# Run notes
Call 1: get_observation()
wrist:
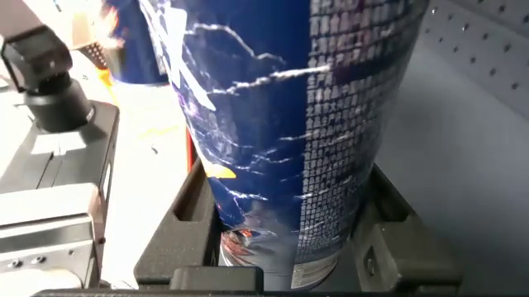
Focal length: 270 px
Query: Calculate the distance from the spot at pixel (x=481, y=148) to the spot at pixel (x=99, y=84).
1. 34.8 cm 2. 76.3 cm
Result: 2. 76.3 cm
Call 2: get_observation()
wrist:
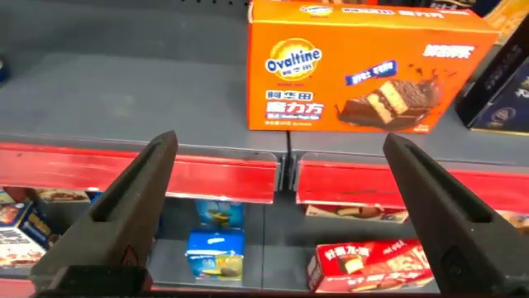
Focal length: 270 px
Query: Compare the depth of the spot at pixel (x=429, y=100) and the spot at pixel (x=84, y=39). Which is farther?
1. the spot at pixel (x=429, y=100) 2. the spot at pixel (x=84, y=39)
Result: 2. the spot at pixel (x=84, y=39)
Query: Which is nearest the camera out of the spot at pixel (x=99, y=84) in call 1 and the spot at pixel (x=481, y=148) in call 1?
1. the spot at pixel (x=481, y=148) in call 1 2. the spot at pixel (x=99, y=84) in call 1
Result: 1. the spot at pixel (x=481, y=148) in call 1
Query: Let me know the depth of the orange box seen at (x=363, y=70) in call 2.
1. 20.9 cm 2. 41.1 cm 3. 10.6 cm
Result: 1. 20.9 cm
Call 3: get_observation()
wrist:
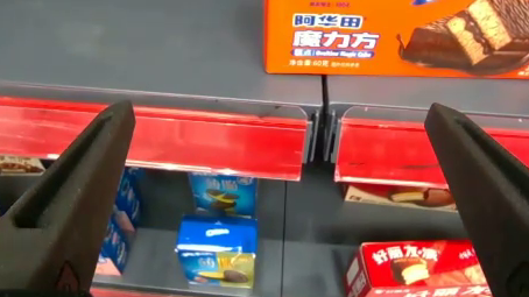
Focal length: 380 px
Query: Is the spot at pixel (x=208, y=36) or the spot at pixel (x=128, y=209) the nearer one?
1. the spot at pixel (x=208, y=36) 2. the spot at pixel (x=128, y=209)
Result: 1. the spot at pixel (x=208, y=36)
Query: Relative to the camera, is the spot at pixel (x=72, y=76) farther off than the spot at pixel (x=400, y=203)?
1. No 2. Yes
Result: 1. No
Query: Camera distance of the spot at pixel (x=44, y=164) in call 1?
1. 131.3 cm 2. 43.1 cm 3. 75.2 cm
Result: 2. 43.1 cm
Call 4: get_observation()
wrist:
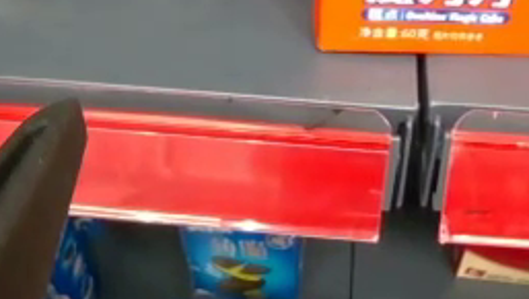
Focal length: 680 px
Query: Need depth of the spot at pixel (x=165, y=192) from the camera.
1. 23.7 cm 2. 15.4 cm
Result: 1. 23.7 cm
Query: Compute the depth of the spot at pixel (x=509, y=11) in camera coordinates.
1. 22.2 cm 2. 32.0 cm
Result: 1. 22.2 cm
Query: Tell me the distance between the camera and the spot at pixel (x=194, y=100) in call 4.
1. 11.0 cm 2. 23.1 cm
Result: 2. 23.1 cm
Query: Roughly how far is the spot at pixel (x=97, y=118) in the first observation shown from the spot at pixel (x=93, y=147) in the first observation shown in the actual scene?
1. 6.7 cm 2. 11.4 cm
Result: 1. 6.7 cm
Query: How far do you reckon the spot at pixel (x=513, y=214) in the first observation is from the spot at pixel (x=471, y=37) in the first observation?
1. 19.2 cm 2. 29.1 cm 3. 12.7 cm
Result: 1. 19.2 cm
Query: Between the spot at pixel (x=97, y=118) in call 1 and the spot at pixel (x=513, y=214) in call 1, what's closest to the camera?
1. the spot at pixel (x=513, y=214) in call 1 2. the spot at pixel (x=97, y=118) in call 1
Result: 1. the spot at pixel (x=513, y=214) in call 1
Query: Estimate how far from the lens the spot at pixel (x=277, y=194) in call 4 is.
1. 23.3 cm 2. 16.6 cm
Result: 1. 23.3 cm
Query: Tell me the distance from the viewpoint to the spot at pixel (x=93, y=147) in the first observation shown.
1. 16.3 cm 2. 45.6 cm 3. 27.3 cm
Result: 2. 45.6 cm
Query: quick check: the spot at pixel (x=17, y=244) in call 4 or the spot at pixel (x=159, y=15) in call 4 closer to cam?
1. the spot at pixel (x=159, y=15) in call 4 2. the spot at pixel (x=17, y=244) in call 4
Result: 2. the spot at pixel (x=17, y=244) in call 4
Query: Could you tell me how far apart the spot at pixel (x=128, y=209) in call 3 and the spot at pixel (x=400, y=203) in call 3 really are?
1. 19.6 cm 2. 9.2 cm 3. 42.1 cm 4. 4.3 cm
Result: 3. 42.1 cm
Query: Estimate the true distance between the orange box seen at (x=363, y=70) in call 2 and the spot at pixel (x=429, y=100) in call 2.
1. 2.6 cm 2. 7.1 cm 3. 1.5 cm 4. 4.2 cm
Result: 2. 7.1 cm
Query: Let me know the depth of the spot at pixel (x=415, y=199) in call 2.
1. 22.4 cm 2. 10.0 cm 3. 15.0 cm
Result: 2. 10.0 cm
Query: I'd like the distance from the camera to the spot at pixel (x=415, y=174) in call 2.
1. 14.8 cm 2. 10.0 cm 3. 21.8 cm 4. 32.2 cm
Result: 2. 10.0 cm
